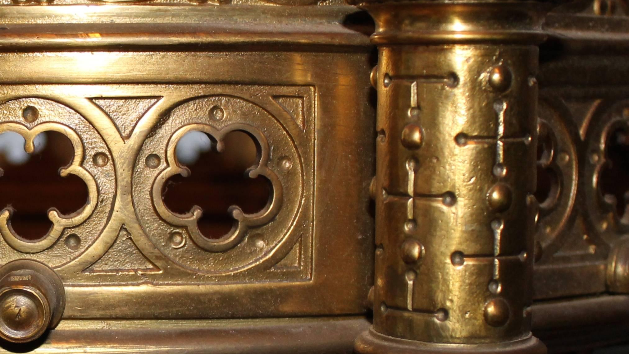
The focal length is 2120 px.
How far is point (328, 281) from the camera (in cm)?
45.3
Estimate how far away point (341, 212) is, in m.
0.45
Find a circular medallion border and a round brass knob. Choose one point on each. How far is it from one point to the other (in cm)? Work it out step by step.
Circular medallion border: at (248, 227), depth ≈ 45.3 cm
Round brass knob: at (24, 301), depth ≈ 43.2 cm
Difference in the image plane ≈ 5.1 cm
Depth difference = 45.3 − 43.2 = 2.1 cm
Total distance = √(difference in the image plane² + depth difference²) = √(5.1² + 2.1²) = 5.5 cm
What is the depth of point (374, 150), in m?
0.46
